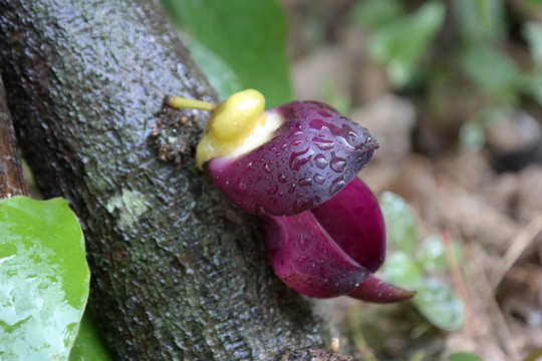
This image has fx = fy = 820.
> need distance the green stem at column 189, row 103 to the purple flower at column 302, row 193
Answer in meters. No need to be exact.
About 0.03 meters
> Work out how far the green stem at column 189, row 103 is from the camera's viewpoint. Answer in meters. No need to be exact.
About 0.16 meters
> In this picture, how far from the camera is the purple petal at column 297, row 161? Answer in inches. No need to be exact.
About 6 inches
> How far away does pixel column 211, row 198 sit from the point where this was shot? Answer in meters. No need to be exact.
About 0.16 meters
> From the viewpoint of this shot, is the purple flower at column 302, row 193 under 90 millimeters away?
No
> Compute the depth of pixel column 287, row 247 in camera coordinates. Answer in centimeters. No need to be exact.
About 16 centimeters
